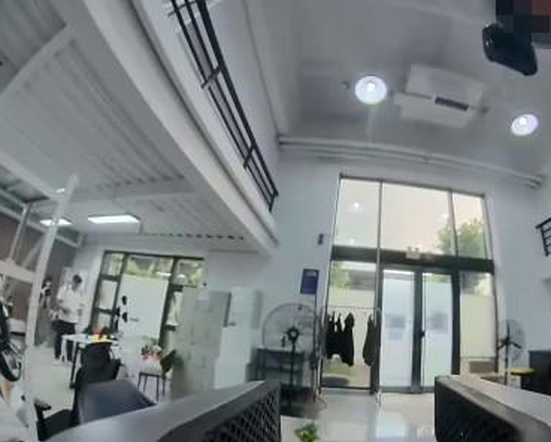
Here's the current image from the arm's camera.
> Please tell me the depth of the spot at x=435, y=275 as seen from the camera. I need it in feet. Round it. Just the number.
12
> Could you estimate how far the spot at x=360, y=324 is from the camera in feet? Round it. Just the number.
11
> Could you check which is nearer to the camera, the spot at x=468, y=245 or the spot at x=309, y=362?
spot at x=309, y=362
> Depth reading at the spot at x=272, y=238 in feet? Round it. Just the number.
14
